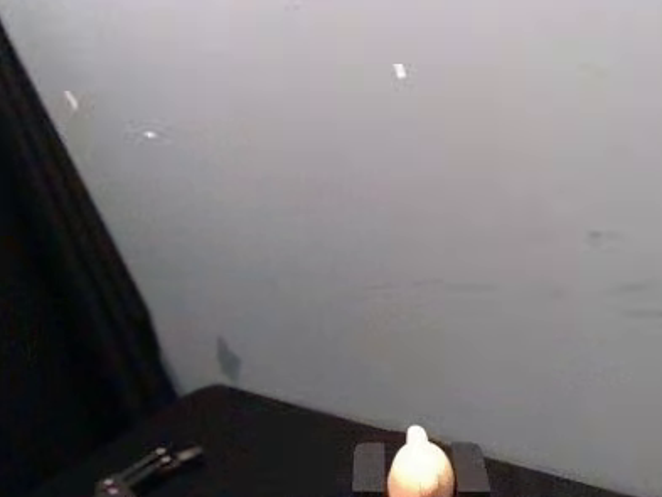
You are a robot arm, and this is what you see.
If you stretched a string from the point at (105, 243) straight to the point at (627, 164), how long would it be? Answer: 84.0 centimeters.
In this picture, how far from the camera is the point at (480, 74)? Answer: 44.6 centimeters.
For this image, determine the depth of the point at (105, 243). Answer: 104.7 centimeters.
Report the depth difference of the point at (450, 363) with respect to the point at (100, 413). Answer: -48.1 centimeters.
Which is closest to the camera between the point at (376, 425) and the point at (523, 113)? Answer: The point at (523, 113).
